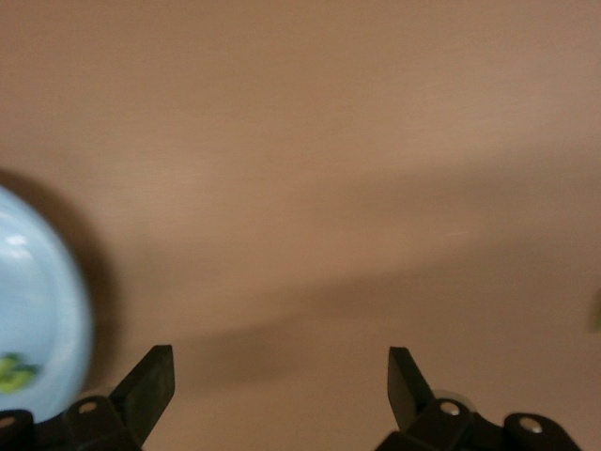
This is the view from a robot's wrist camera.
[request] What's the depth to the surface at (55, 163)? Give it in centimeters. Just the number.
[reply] 24.1
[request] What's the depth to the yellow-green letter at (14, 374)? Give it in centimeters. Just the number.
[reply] 25.0
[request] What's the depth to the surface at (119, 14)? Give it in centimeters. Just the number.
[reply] 23.0
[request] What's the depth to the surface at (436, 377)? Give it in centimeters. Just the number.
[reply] 25.6
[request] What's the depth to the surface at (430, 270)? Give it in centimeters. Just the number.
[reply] 24.7
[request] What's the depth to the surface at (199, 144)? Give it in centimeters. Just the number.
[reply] 23.9
